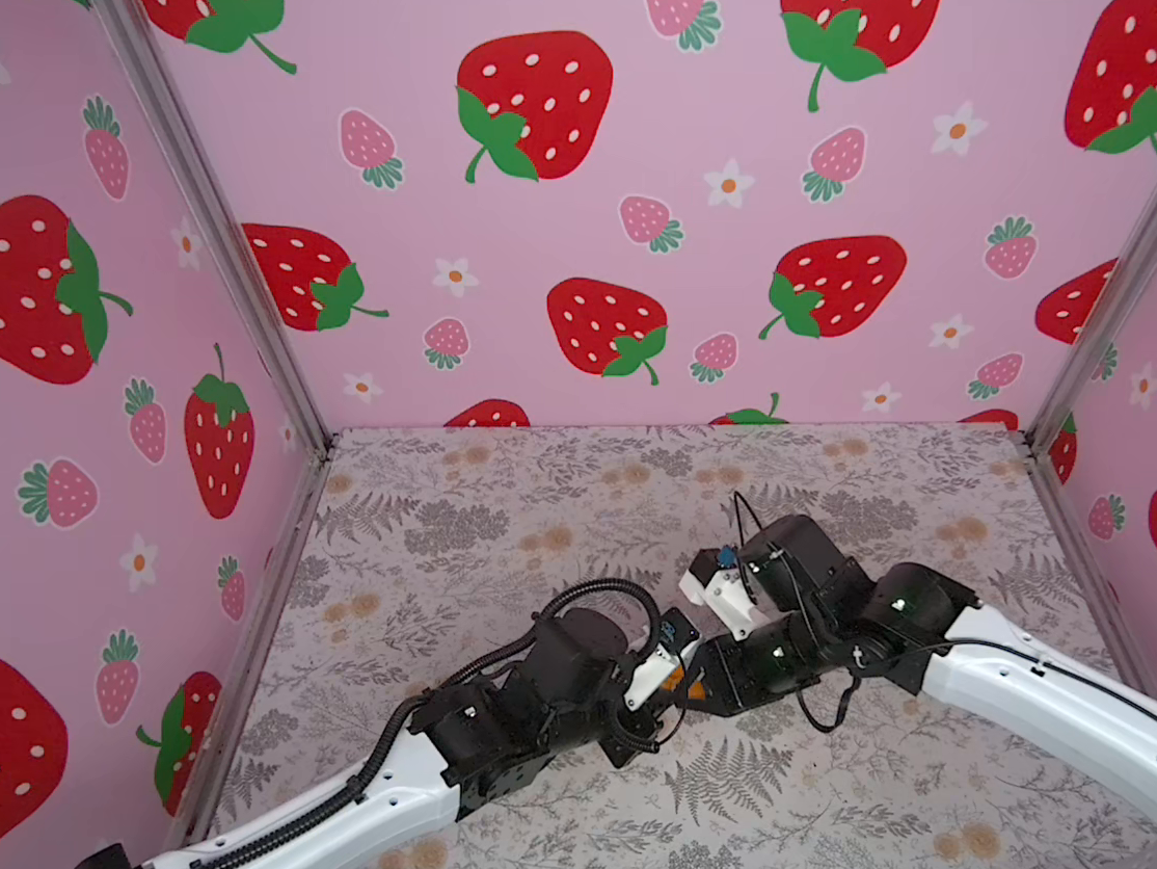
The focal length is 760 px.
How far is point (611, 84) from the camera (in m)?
0.868
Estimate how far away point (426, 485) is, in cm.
117.7
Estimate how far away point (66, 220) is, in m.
0.730
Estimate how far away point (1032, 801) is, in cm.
86.8
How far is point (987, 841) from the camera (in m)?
0.840
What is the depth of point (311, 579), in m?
1.067
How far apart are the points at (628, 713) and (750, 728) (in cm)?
30.9
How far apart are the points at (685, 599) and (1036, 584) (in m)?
0.617
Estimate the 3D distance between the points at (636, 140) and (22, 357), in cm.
67.3
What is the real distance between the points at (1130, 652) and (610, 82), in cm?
100.3
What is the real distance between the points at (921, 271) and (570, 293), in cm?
49.1
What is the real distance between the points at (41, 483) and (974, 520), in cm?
113.9
